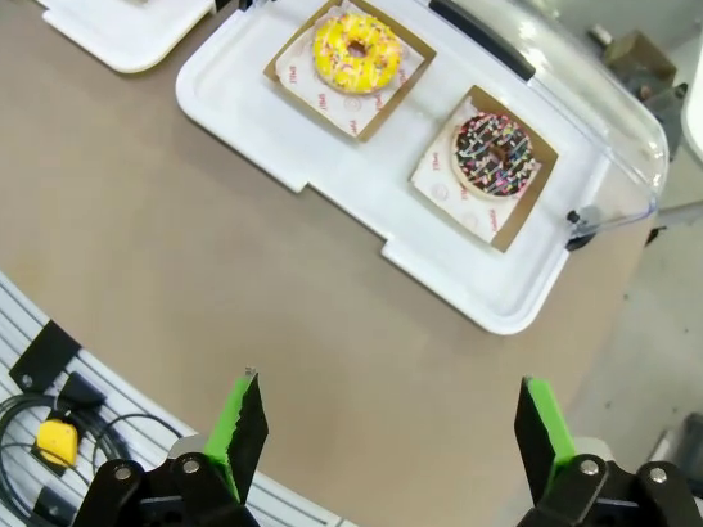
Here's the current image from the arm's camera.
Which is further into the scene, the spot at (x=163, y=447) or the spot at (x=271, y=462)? The spot at (x=163, y=447)
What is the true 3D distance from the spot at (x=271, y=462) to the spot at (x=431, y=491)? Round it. 18 centimeters
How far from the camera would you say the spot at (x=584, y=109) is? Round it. 33 centimeters
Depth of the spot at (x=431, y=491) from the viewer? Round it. 48 centimeters
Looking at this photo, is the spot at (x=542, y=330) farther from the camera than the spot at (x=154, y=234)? Yes
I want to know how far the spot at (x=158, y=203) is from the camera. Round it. 45 centimeters
